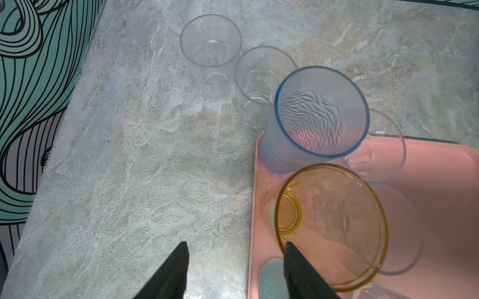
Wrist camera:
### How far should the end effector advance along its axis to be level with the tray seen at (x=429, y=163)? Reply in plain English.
Ignoring sideways offset, the tray seen at (x=429, y=163) is ahead of the fingertips along the gripper's axis by 181mm.

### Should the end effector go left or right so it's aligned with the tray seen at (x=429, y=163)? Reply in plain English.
To line up with the tray seen at (x=429, y=163), the gripper must shift right.

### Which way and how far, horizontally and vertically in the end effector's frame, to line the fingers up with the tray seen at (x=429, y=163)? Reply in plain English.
To line the gripper up with the tray seen at (x=429, y=163) in its own frame, it should move 325mm to the right and 55mm down.

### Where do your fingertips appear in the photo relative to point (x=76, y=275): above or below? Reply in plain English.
The fingertips appear above point (x=76, y=275) in the photo.

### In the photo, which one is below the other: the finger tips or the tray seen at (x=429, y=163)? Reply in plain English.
The finger tips appear below the tray seen at (x=429, y=163) in the photo.

